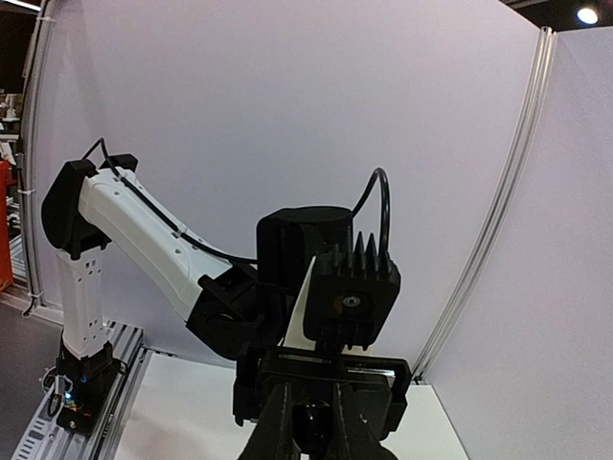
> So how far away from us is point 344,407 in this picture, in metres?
Around 0.075 m.
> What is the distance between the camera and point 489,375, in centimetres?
Estimated at 57.8 cm.
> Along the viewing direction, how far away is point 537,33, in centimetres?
About 52.9 cm from the camera.
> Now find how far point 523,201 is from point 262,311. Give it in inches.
Best guess: 24.6 in.
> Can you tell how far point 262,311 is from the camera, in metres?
Roughly 0.252 m from the viewpoint.
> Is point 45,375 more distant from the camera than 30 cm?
yes
